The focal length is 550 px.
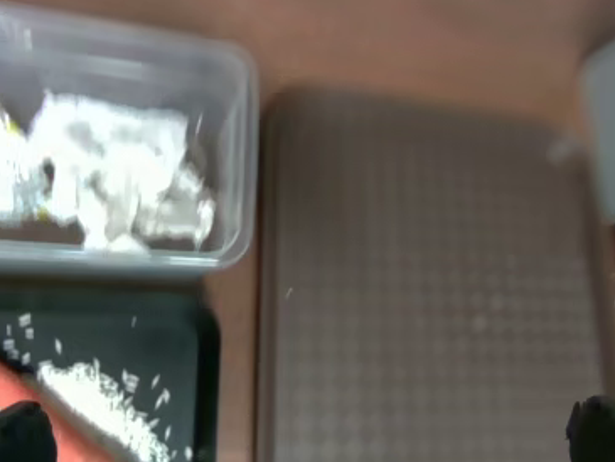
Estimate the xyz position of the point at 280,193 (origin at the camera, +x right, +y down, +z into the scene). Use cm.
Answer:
(-2.0, -2.8, 40.9)

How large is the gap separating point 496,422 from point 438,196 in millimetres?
180

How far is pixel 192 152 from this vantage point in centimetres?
38.0

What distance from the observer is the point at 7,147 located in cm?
33.3

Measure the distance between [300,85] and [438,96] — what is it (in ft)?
0.414

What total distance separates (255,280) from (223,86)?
0.441ft

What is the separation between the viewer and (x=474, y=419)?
40.4cm

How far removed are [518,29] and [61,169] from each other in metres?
0.434

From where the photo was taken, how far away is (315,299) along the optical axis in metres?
0.395

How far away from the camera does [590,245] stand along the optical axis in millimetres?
479

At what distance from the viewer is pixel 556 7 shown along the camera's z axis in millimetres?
551

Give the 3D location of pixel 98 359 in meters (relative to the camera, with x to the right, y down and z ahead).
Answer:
(-0.131, 0.081, 0.343)

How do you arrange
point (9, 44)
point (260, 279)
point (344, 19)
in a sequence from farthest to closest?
point (344, 19)
point (260, 279)
point (9, 44)

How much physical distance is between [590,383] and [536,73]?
285 mm

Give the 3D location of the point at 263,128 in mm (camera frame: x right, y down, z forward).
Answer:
(-33, -78, 419)

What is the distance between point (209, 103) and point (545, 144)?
0.312 metres

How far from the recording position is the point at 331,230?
41.3 centimetres

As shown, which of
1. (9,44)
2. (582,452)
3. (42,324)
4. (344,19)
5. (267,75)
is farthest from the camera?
(344,19)

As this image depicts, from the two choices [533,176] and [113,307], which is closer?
[113,307]

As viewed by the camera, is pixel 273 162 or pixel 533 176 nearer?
pixel 273 162

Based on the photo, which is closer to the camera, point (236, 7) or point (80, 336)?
point (80, 336)

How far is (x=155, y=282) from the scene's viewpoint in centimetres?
36.5

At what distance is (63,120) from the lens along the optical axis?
1.077 feet
